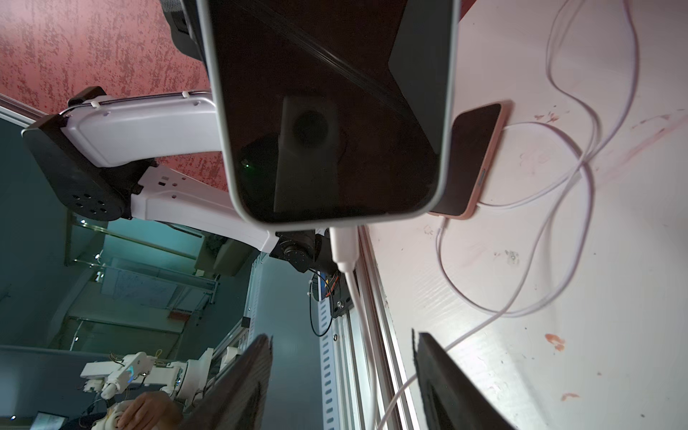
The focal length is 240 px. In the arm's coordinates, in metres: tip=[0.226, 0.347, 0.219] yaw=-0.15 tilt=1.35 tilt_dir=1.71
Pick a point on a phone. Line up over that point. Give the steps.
Phone: at (478, 124)
Spot straight below the gripper: (544, 399)
Offset right in the picture ≈ 0.066 m (measured in the arm's xy plane; from this camera angle, the point appears left of the landing spot)
Offset up in the picture ≈ 0.268 m
Picture right, in the arm's axes = (cos(yaw), sin(yaw)) = (cos(-0.15), sin(-0.15)) = (0.989, -0.149)
Picture up, in the arm's axes = (-sin(yaw), cos(yaw)) = (0.149, 0.989)
Move = offset right × picture right + offset up × picture up = 0.066 × (0.989, -0.149) + 0.268 × (0.149, 0.989) = (0.105, 0.255) m
Goal = tip + move = (0.226, 0.347) + (0.105, 0.255) = (0.331, 0.602) m
Length of the move = √(0.105² + 0.255²) = 0.276 m
Lined up already (within 0.02 m)? 0.276 ≥ 0.02, so no
